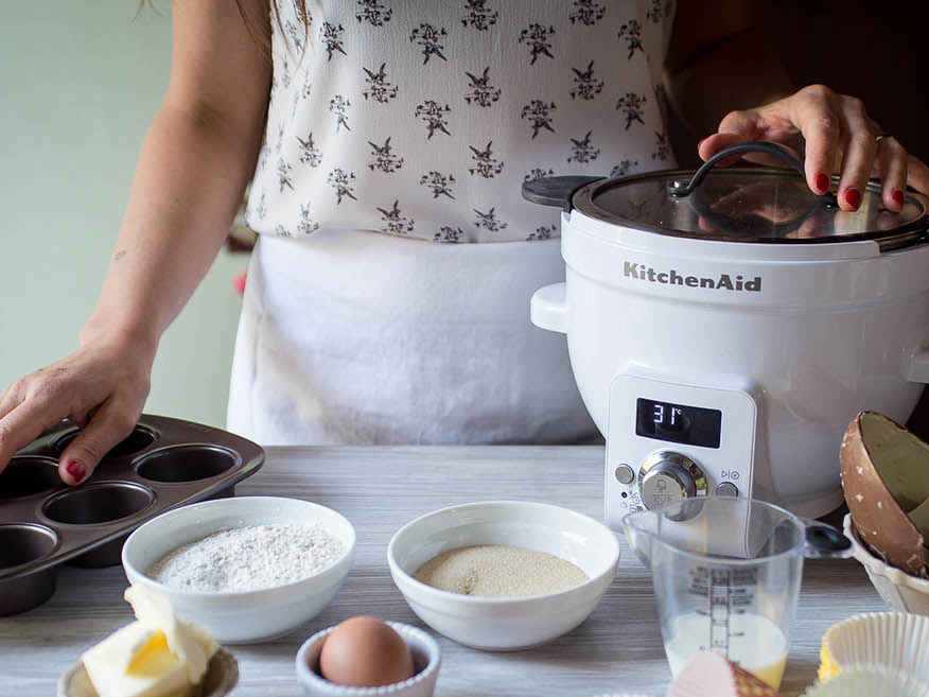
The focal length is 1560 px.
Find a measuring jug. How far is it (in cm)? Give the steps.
Location: (728, 576)
Edge pixels: (623, 527), (795, 607)
Size in the image = √((795 − 623)² + (607 − 527)²) = 190 px
Actual size ≈ 10.3 cm
Distance = focal length × actual size ÷ size in the image = 1560 × 10.3 ÷ 190 = 84.6 cm
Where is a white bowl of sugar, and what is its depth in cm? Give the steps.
Location: (504, 570)
Edge pixels: (390, 573), (616, 568)
Size in the image = √((616 − 390)² + (573 − 568)²) = 226 px
Actual size ≈ 13.5 cm
Distance = focal length × actual size ÷ size in the image = 1560 × 13.5 ÷ 226 = 93.2 cm
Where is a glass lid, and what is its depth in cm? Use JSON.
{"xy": [753, 208], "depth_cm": 98.7}
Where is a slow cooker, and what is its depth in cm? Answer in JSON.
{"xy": [748, 326], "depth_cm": 92.2}
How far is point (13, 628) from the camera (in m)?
0.924
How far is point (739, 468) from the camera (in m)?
0.961
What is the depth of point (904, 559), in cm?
86.9
